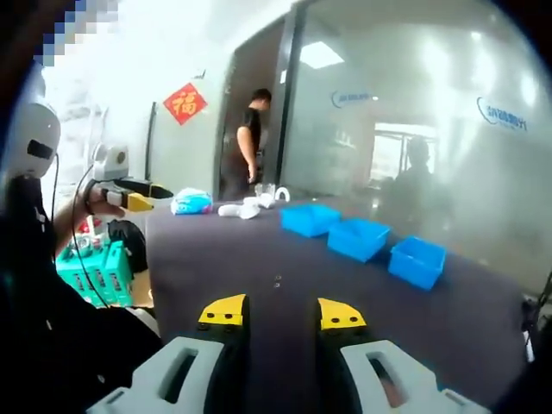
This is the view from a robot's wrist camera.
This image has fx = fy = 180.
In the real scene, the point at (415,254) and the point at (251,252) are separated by 40.9 centimetres, point to point.
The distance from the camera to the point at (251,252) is 36.2 centimetres.
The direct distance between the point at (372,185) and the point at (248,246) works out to 51.6 centimetres.
